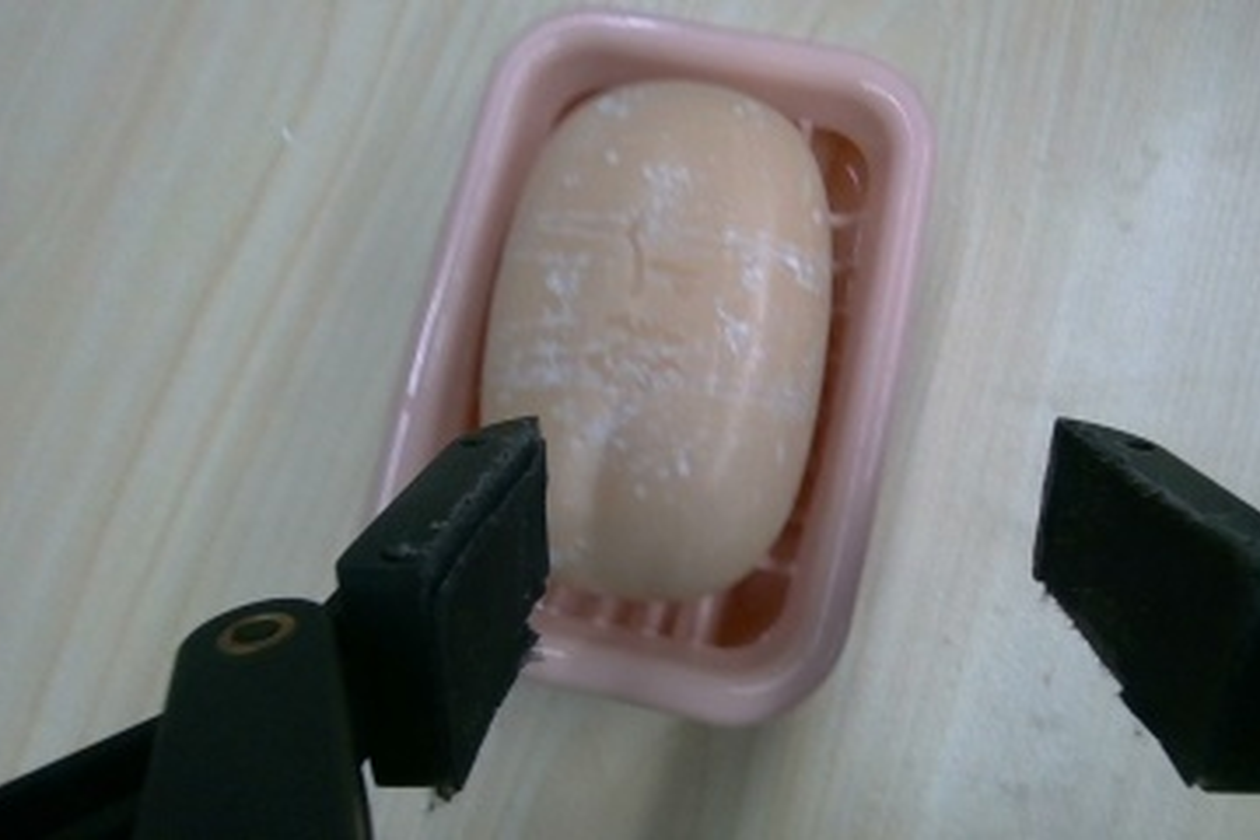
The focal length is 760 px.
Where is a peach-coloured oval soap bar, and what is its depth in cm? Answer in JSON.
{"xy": [659, 327], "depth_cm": 12.1}
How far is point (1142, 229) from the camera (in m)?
0.168
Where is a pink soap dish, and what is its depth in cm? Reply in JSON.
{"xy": [719, 656], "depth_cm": 13.0}
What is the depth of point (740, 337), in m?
0.122
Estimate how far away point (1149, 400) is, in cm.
16.2
